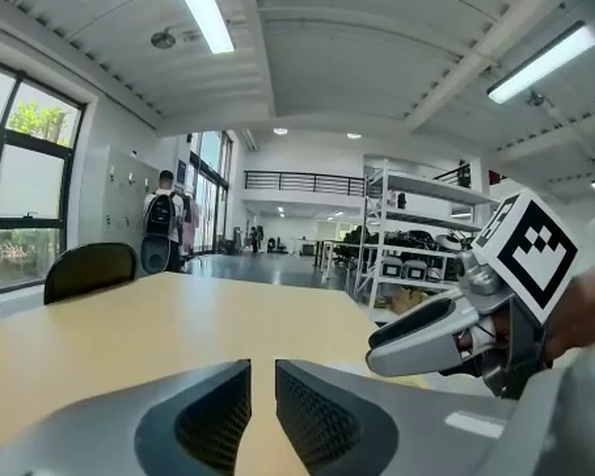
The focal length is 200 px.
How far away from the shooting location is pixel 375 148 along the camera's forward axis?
4527mm

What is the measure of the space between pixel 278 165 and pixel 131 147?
9.973 feet

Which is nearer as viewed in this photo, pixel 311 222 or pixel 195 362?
pixel 195 362

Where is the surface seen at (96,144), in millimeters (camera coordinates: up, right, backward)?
(1171, -2186, -1479)

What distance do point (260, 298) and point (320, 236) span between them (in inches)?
161.69

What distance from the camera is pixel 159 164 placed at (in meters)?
2.721

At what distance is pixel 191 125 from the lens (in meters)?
2.522

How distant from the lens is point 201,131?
267.6 cm

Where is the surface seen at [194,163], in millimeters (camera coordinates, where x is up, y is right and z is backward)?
(1757, -2249, -4013)

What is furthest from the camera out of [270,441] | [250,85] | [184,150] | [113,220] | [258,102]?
[184,150]

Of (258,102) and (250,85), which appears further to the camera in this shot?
(258,102)

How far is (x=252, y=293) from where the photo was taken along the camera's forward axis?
79.1cm

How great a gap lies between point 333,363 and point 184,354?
297mm

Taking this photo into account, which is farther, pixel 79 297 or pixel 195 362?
pixel 79 297

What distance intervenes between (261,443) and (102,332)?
41.7 cm

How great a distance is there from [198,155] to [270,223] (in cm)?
233.6

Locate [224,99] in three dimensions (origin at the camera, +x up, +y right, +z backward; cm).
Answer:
(192.2, -90.3, -233.3)

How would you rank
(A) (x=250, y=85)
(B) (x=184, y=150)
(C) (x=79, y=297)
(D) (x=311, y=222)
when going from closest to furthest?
(C) (x=79, y=297)
(A) (x=250, y=85)
(B) (x=184, y=150)
(D) (x=311, y=222)

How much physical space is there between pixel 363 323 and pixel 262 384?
0.405 meters

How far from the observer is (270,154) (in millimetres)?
4493

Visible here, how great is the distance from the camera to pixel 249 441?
6.09 inches

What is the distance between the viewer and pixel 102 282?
0.527 meters

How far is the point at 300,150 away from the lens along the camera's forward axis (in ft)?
14.781
